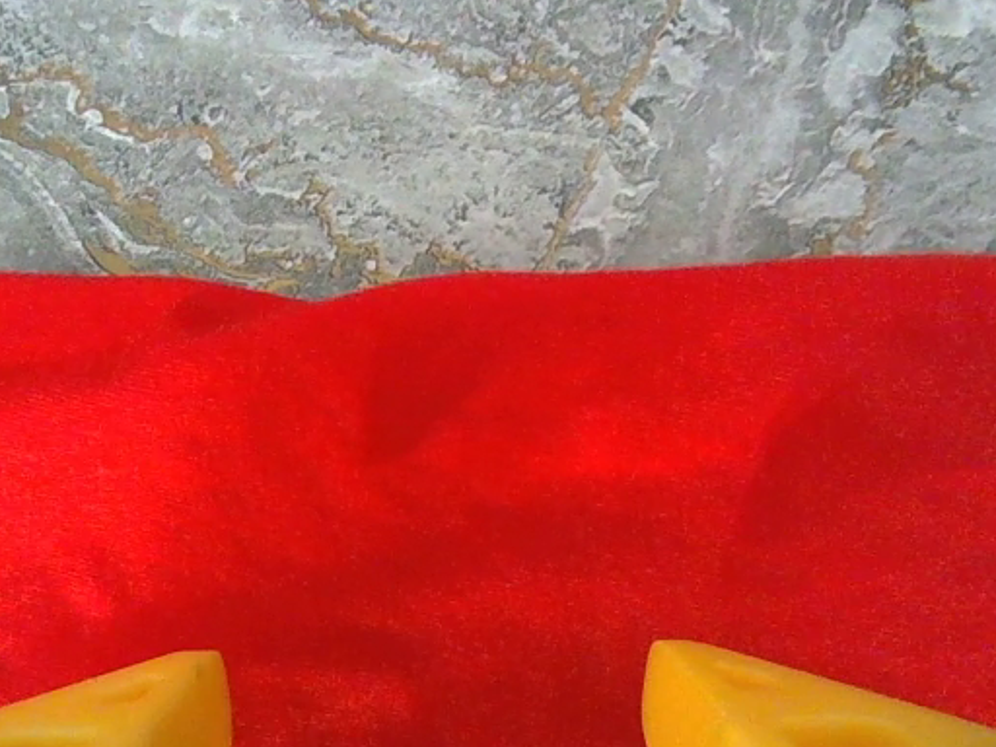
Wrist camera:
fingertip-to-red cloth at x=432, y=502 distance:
24 millimetres
